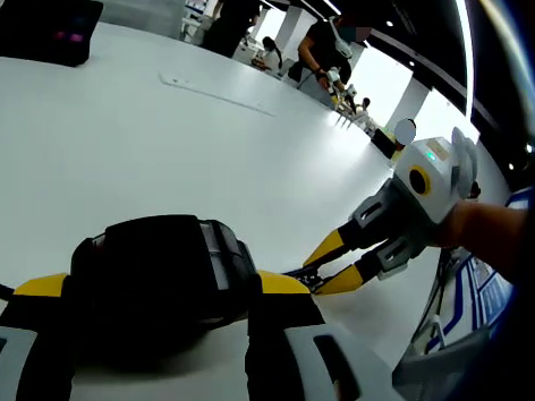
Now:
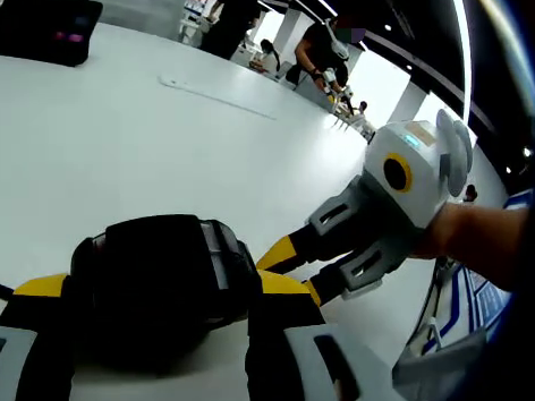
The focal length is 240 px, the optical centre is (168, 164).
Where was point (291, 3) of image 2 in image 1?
[293, 1]
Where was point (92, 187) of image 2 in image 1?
[93, 187]
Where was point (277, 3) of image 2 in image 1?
[278, 1]
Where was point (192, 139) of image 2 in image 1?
[193, 138]
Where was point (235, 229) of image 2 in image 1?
[234, 229]
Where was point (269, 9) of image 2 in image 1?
[270, 6]
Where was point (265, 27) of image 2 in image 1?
[267, 25]
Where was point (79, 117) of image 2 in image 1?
[81, 117]
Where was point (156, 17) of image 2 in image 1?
[158, 16]
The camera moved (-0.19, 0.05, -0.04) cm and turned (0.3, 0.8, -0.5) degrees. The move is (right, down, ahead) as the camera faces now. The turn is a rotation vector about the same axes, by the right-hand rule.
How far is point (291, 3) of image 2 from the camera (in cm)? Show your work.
Match in image 1: (293, 1)
Lens distortion: too large to triangulate
Depth by eye: about 453.7 cm
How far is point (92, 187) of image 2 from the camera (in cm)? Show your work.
Match in image 1: (93, 187)
Lens distortion: small
With the camera's turn undone = (93, 187) rotated by (-0.3, -0.8, 0.5) degrees = (89, 188)
Disparity in x = 89 - 92 = -3 px, too small to triangulate
Depth by eye: about 20.1 cm
